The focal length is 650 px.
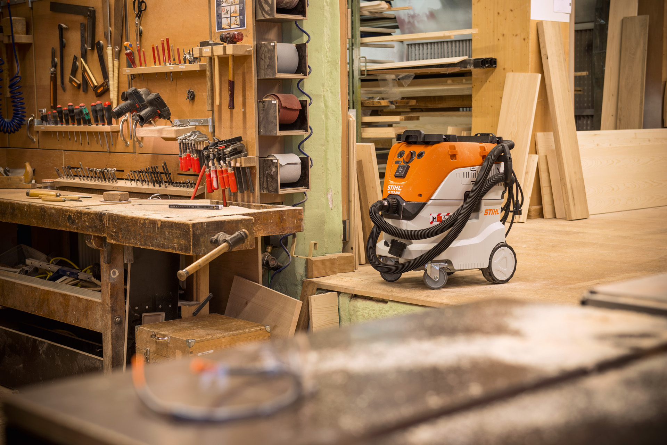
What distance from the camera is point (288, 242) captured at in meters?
4.07

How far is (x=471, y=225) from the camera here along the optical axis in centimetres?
358

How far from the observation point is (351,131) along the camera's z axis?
4.35 meters

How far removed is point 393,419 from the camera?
0.78m

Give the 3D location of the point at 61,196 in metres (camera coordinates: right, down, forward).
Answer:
(-1.63, -0.16, 3.89)

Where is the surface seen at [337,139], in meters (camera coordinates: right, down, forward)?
(0.03, -0.53, 4.14)

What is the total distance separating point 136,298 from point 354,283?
1239 mm

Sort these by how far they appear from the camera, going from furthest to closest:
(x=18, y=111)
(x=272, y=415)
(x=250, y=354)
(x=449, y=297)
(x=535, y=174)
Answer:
(x=535, y=174)
(x=18, y=111)
(x=449, y=297)
(x=250, y=354)
(x=272, y=415)

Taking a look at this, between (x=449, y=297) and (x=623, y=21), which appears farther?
(x=623, y=21)

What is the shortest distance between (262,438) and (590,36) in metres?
10.4

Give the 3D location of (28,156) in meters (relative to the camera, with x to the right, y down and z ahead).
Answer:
(-2.62, -0.57, 5.56)

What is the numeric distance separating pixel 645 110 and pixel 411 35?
3.90 meters

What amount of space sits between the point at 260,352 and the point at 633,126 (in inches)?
328

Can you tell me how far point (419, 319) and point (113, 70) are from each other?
158 inches

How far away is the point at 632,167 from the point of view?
7109 millimetres

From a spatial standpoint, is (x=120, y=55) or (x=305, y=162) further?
(x=120, y=55)

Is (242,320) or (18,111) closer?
(242,320)

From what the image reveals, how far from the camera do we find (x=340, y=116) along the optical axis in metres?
4.15

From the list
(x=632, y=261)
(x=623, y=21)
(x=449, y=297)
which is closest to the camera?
(x=449, y=297)

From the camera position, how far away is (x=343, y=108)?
4305 millimetres

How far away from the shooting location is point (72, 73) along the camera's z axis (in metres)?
5.03

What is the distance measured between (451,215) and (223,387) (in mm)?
2721

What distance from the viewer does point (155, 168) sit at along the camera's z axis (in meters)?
4.41
